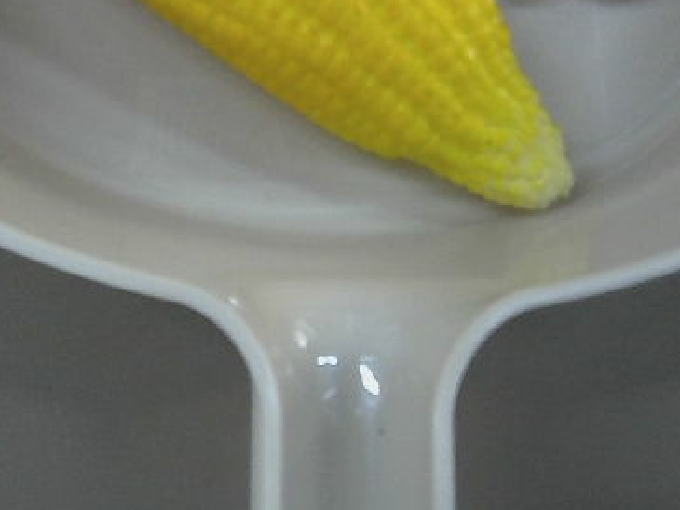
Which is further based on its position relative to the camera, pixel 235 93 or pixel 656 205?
pixel 235 93

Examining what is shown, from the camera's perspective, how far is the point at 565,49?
0.637 feet

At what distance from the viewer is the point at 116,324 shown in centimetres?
19.9

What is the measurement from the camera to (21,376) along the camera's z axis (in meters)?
0.197

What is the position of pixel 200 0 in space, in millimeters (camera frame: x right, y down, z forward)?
(-26, -47, 162)

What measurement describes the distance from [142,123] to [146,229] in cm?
2.6

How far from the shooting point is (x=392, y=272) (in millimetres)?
167

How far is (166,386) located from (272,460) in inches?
2.93

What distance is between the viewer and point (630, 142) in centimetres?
19.6

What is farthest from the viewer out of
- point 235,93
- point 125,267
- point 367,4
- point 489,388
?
point 489,388

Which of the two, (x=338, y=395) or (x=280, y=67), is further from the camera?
(x=280, y=67)

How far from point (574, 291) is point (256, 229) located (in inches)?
2.85

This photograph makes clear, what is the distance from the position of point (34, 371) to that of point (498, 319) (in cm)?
11.4

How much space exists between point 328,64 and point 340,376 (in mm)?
60

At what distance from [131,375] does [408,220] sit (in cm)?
7.4

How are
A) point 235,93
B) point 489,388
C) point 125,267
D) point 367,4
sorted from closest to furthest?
point 125,267, point 367,4, point 235,93, point 489,388

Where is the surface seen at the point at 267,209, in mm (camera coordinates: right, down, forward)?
(-16, -10, 189)

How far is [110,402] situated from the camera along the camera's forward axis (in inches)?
7.90

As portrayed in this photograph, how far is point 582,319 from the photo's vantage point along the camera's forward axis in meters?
0.216

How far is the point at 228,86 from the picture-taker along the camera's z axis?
188mm

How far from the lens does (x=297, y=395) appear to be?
5.43 inches

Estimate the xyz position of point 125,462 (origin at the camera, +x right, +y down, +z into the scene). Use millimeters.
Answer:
(-52, 50, 203)

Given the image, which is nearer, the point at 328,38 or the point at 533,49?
the point at 328,38
